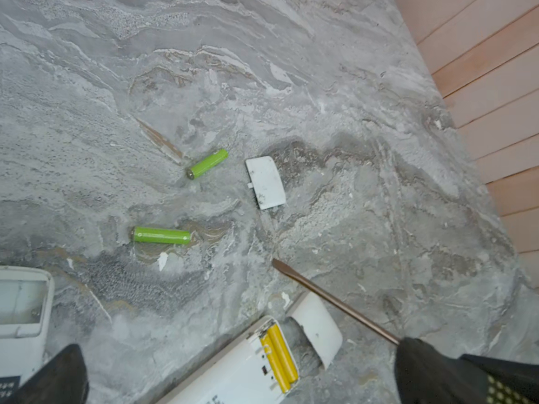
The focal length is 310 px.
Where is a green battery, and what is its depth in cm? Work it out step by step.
Position in the image: (218, 156)
Endpoints: (187, 176), (227, 151)
Apparent size = sqrt((227 - 187)^2 + (176 - 151)^2) = 47 px
Actual size ≈ 4.4 cm
Depth = focal length * actual size / apparent size = 310 * 4.4 / 47 = 29.0 cm
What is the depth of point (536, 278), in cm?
59.0
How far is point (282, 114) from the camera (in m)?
0.362
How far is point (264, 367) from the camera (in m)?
0.239
